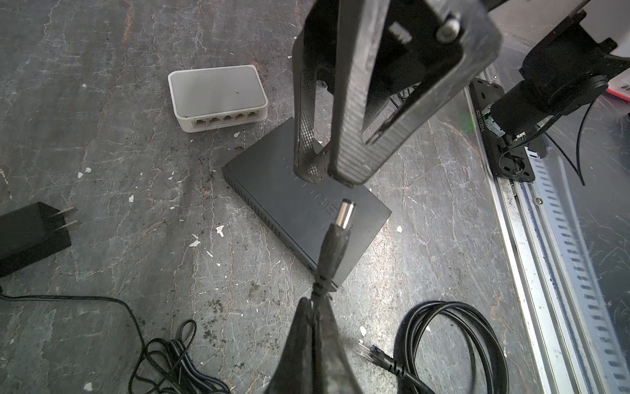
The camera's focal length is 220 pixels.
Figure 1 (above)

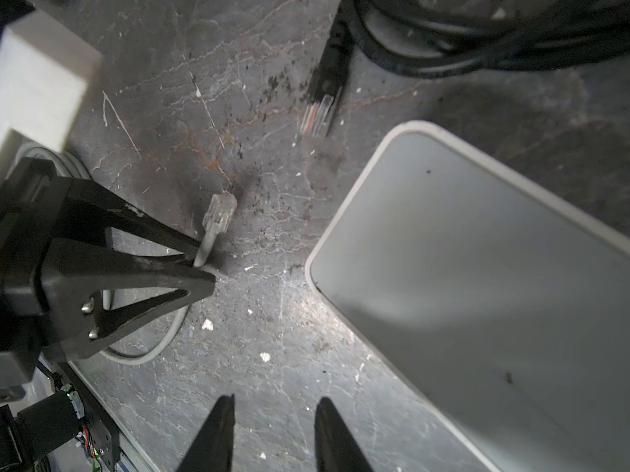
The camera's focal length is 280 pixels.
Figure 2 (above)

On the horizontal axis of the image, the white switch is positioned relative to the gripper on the right.
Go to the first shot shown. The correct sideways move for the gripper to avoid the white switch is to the right.
